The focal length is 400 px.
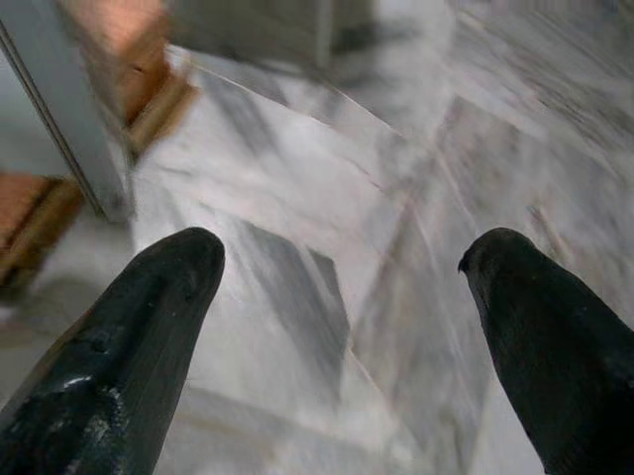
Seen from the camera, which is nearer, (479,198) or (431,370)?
(431,370)

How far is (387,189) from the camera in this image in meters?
0.938

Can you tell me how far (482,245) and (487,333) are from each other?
0.071ft

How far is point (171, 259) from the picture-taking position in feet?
0.256

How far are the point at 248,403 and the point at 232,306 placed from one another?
0.558 feet

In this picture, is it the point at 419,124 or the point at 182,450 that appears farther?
the point at 419,124

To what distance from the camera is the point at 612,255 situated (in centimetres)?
106.9

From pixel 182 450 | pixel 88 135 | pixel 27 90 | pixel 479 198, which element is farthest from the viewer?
pixel 479 198

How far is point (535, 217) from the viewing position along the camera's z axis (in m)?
1.039

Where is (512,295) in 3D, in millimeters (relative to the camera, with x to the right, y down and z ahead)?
(39, 12, 80)

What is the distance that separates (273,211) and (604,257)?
2.896ft

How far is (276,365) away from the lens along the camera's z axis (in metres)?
0.724

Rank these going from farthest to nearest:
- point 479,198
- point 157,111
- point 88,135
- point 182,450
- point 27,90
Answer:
1. point 479,198
2. point 157,111
3. point 182,450
4. point 88,135
5. point 27,90

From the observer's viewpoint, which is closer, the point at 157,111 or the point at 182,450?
the point at 182,450

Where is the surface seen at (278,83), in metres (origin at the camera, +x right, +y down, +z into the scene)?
(-0.091, -0.358, 0.965)

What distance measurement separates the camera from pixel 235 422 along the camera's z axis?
26.37 inches

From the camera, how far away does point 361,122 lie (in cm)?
99.4

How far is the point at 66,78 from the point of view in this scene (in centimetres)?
27.1

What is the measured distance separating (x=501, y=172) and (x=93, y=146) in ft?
3.277

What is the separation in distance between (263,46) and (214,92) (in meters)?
0.200

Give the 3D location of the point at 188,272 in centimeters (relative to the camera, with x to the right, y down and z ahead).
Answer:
(-2.6, 0.8, 8.1)

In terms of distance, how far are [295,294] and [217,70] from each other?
0.548 meters

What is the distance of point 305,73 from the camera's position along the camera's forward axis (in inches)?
39.52
